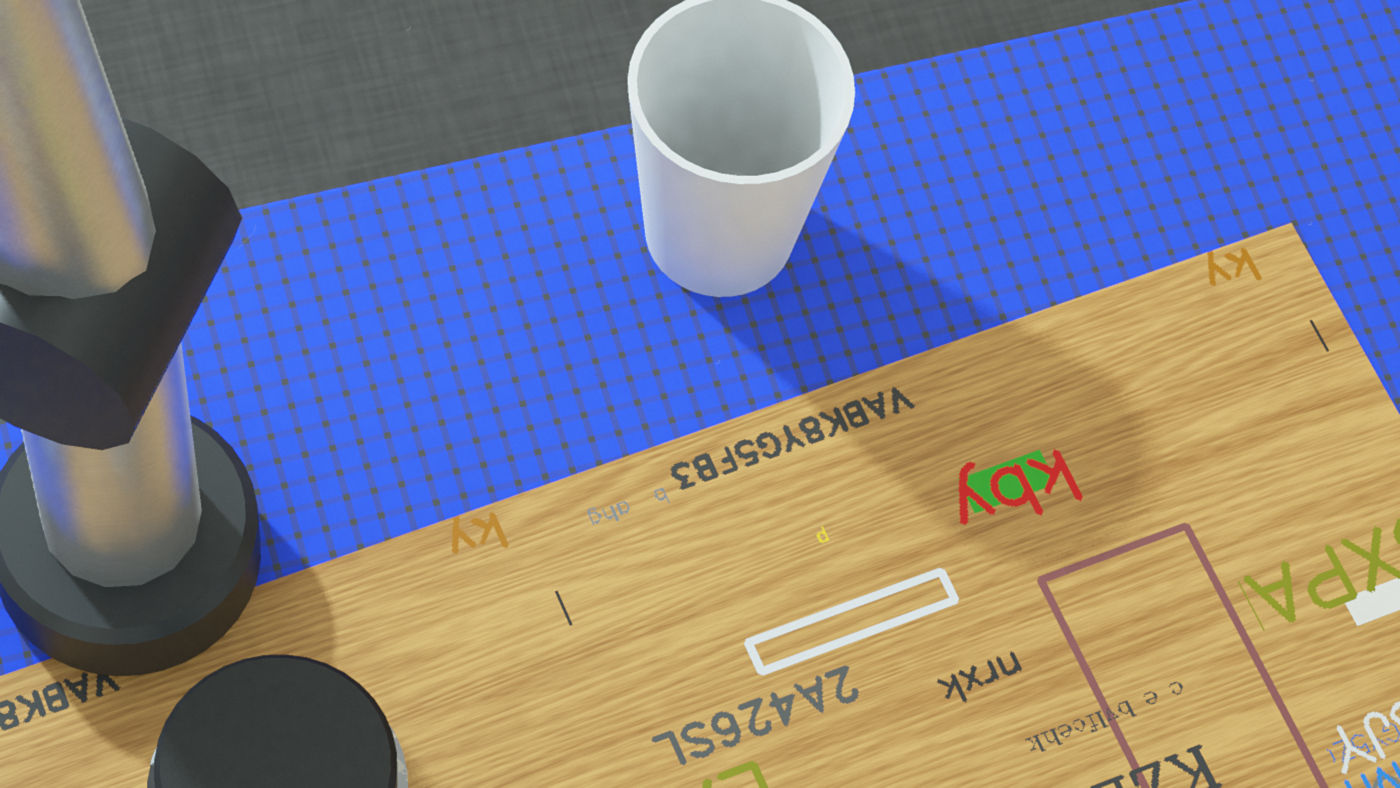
- For the surface at (623, 116) and the surface at (813, 139), which is farther from the camera?
= surface at (623, 116)
- depth of the cup at (737, 122)
Give it in feet. Leave out the unit.
= 4.3
- Is the surface at (1300, 337) nearer the camera than the surface at (103, 40) is? Reply YES or NO.
= YES
- Along the viewing direction, how far away is the surface at (86, 448), in feet? Leave out the unit.
= 3.6
- What's the camera depth reading for the surface at (742, 635), in feet? Leave out the unit.
= 4.1
- Guess how far the surface at (181, 450) is from the lens. Give it in feet. Leave out the unit.
= 3.8
